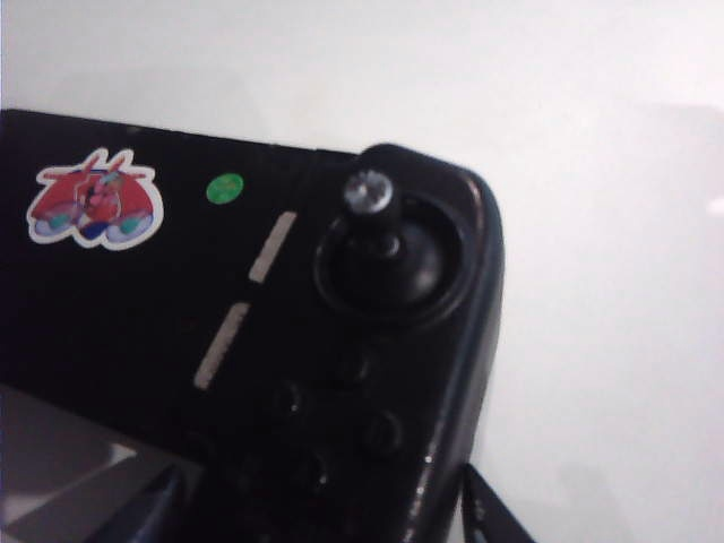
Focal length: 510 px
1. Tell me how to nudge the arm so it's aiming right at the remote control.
2.0 centimeters left, 1.5 centimeters up
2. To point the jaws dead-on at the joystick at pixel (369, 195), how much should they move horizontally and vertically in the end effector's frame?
0.9 centimeters right, 4.9 centimeters up
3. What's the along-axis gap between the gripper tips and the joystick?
1.4 centimeters
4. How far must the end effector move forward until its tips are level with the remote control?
1.9 centimeters
